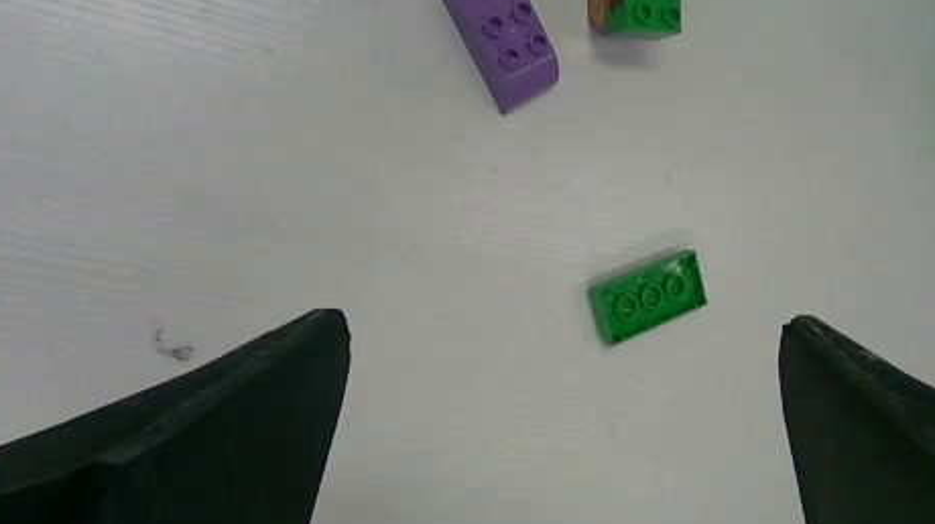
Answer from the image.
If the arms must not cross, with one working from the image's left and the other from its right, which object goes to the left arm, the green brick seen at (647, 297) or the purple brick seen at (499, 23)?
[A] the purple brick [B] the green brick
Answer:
A
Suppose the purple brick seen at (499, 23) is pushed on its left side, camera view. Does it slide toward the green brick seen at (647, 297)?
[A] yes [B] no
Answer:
A
